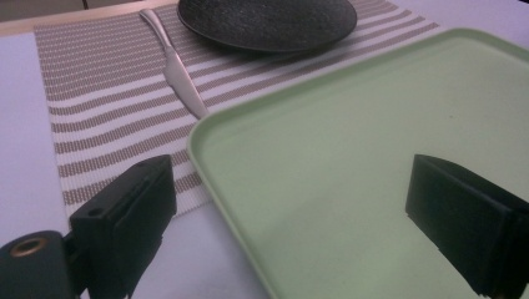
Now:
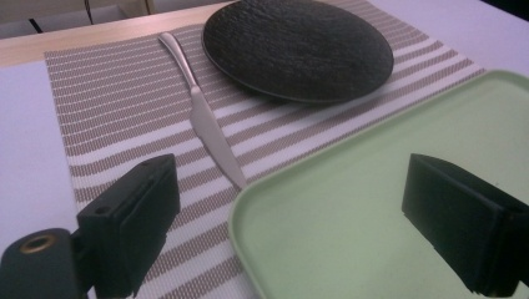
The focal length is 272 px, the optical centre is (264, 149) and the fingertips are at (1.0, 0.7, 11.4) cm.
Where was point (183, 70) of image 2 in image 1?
[160, 35]
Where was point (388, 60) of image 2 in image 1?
[353, 20]
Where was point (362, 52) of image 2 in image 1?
[329, 17]
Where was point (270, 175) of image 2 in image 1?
[230, 106]
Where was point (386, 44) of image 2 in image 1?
[351, 8]
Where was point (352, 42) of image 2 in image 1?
[321, 11]
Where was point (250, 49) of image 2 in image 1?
[223, 18]
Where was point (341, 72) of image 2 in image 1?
[307, 33]
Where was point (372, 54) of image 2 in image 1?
[338, 17]
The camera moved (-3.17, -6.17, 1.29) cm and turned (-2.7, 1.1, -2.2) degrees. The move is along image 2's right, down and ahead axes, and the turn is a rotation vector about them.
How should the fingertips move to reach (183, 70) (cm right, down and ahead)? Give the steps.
In image 1: (160, 35)
Lens distortion: small
Without the rotation = (160, 35) rotated by (2.7, -1.1, 2.2) degrees = (156, 15)
Parallax in y = 15 − 70 = -55 px
Pixels from centre = 15 − 149 = -134 px
Depth = (focal length × move down − pixels from centre × move ahead) ÷ parallax = (272 × (-6.17) − (-134) × 1.29) ÷ (-55) = (-1678.24 − (-172.86)) ÷ (-55) = -1505.38 ÷ (-55) = 27.4 cm
Right of the camera ≈ -8.3 cm
Down from the camera ≈ -8.1 cm
Offset = (right, down, depth) − fingertips = (-8.3, -8.1, 27.4) − (1.0, 0.7, 11.4) = (-9.3, -8.8, 16.0) cm
Would closing now pinch that exact spot? no
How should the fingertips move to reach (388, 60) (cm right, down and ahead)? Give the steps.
In image 1: (353, 20)
Lens distortion: small
Without the rotation = (353, 20) rotated by (2.7, -1.1, 2.2) degrees = (354, 8)
Parallax in y = 8 − 60 = -52 px
Pixels from centre = 8 − 149 = -141 px
Depth = (focal length × move down − pixels from centre × move ahead) ÷ parallax = (272 × (-6.17) − (-141) × 1.29) ÷ (-52) = (-1678.24 − (-181.89)) ÷ (-52) = -1496.35 ÷ (-52) = 28.8 cm
Right of the camera ≈ 13.2 cm
Down from the camera ≈ -9.6 cm
Offset = (right, down, depth) − fingertips = (13.2, -9.6, 28.8) − (1.0, 0.7, 11.4) = (12.2, -10.3, 17.4) cm
Would closing now pinch that exact spot? no
